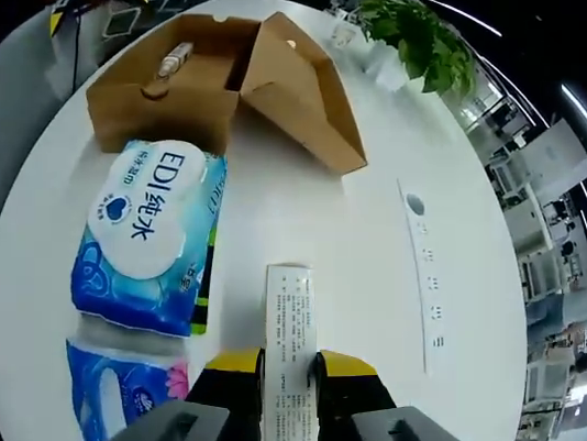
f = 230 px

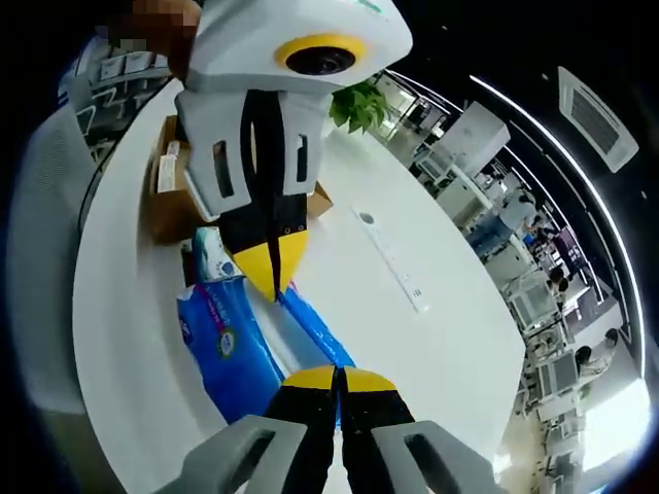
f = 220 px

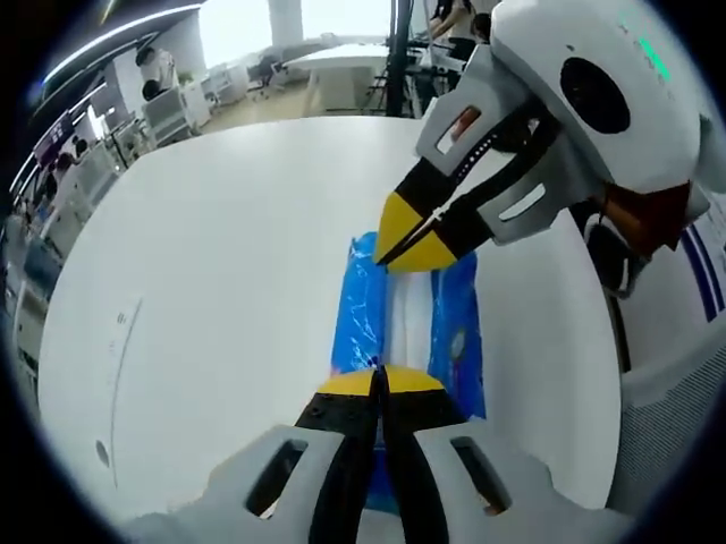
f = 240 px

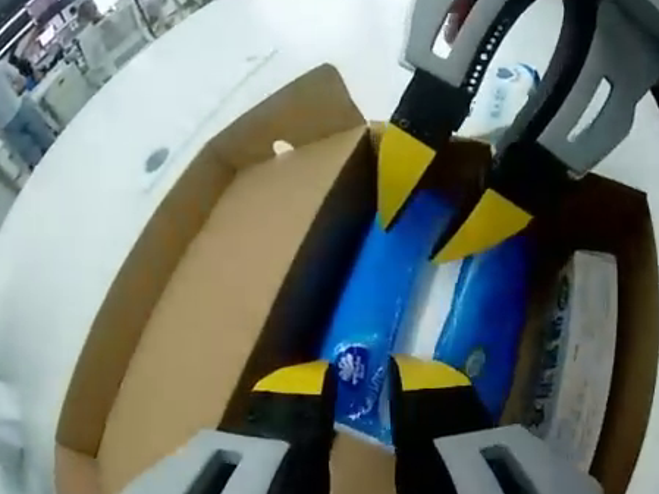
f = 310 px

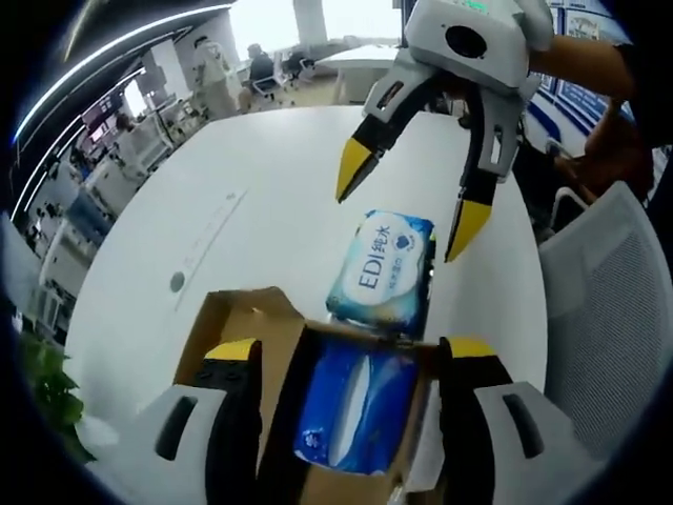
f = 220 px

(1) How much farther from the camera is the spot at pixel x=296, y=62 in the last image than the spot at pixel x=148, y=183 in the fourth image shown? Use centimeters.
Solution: 276.6
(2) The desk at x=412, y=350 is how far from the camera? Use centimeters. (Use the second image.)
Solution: 34.4
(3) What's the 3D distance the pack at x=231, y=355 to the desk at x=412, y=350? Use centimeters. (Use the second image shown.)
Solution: 31.9
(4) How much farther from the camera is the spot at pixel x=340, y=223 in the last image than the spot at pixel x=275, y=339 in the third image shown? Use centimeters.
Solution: 16.8
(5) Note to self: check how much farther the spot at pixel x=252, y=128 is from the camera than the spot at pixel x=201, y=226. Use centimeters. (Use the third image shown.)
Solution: 17.0
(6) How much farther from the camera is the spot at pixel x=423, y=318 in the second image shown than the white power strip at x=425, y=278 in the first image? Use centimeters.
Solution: 13.0
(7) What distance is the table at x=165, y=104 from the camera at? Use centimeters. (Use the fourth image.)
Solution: 40.3
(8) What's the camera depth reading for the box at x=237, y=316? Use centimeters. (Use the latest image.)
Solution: 24.9
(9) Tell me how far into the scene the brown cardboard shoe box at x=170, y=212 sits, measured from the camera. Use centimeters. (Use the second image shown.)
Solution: 20.5
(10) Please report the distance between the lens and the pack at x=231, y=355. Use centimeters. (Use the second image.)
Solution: 10.7
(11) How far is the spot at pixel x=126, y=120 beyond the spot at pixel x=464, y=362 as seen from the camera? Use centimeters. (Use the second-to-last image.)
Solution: 30.8
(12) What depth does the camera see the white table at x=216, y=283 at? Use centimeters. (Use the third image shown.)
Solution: 20.6
